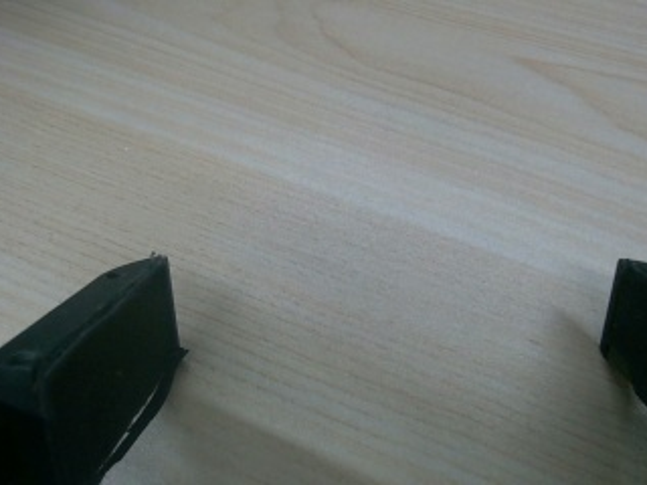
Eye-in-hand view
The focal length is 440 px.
the point at column 290, row 384 distance from lens ... 94 mm.
the point at column 548, row 255 range from camera ... 104 mm.
Euclidean distance the point at column 15, row 164 to the point at column 548, row 255 ... 144 mm.
